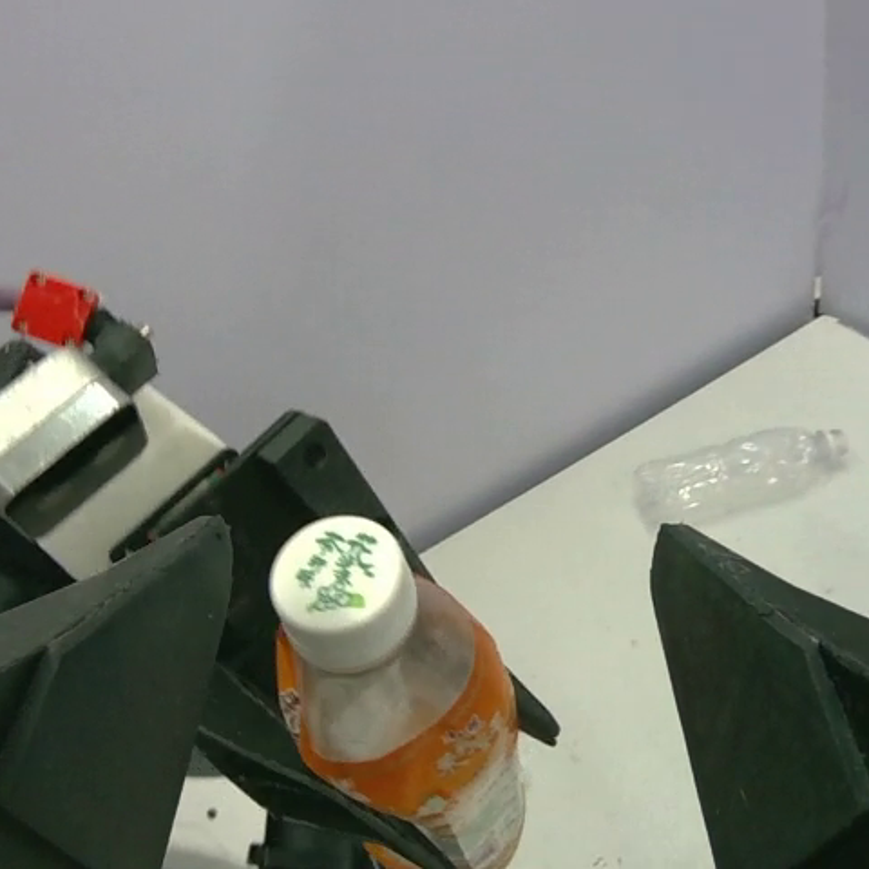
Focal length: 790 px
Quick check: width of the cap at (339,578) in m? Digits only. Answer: 0.029
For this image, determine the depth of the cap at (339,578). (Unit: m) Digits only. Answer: 0.169
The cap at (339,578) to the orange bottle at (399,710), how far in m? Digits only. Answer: 0.040
